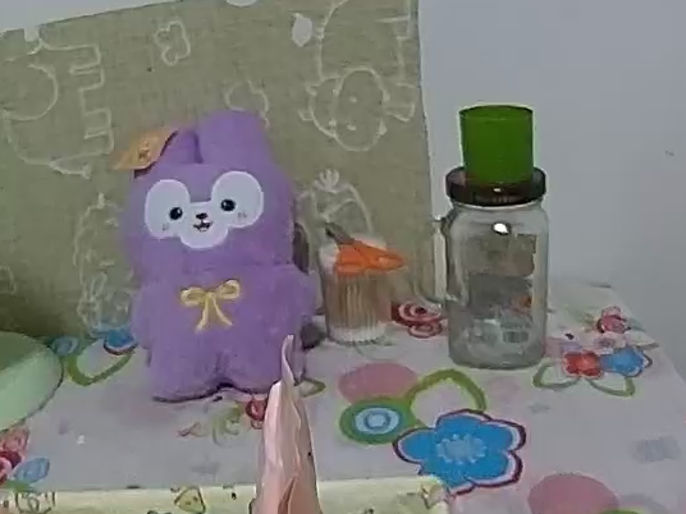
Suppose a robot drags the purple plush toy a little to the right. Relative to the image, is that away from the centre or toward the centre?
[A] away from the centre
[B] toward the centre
B
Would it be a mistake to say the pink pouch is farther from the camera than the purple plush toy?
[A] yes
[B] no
A
